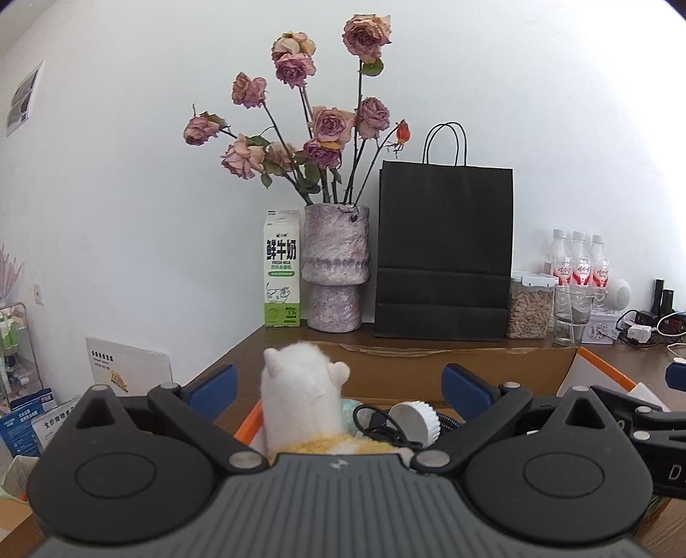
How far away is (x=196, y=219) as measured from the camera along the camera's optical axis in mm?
739

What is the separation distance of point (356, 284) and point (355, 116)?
1.010 feet

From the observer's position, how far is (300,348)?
0.20 m

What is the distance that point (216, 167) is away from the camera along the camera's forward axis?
0.71 metres

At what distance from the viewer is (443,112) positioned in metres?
0.61

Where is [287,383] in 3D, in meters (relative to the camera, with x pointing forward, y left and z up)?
(0.180, 0.031, -0.056)

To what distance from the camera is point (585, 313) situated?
48.2 centimetres

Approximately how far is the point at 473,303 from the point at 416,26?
26.61 inches

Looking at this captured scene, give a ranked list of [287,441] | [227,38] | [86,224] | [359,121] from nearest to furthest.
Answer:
[287,441] → [359,121] → [227,38] → [86,224]

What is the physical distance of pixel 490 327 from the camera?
0.56 metres

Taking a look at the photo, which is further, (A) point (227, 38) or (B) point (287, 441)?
(A) point (227, 38)

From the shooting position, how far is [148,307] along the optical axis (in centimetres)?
80.3

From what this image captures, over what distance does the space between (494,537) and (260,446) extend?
0.17 metres

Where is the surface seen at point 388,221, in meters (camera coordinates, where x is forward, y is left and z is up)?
(0.568, -0.087, 0.119)

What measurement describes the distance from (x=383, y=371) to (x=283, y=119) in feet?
2.00

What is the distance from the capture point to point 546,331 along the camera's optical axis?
0.56 m

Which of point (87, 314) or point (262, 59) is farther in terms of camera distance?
point (87, 314)

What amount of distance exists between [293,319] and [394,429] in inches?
17.69

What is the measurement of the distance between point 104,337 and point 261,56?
3.233 ft

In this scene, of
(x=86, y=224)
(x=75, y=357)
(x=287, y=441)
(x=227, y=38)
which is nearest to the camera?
(x=287, y=441)

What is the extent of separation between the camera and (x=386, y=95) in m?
0.62

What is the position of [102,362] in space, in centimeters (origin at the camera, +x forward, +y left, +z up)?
(87.3, 83.3, -26.4)

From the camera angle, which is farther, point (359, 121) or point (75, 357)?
point (75, 357)
